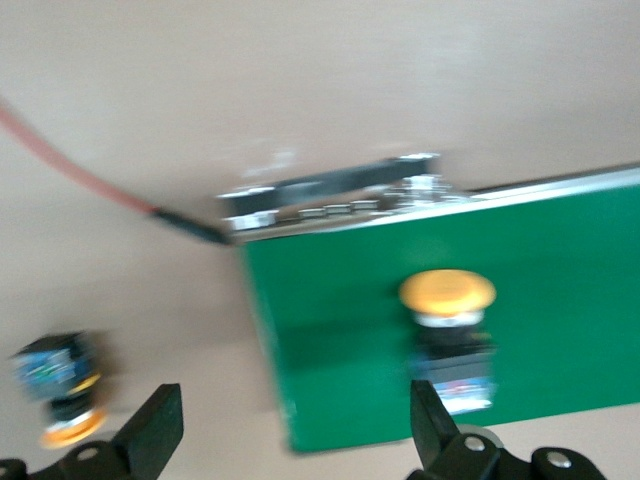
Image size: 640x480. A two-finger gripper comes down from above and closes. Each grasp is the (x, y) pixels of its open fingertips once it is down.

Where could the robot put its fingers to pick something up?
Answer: [[394, 357], [509, 344]]

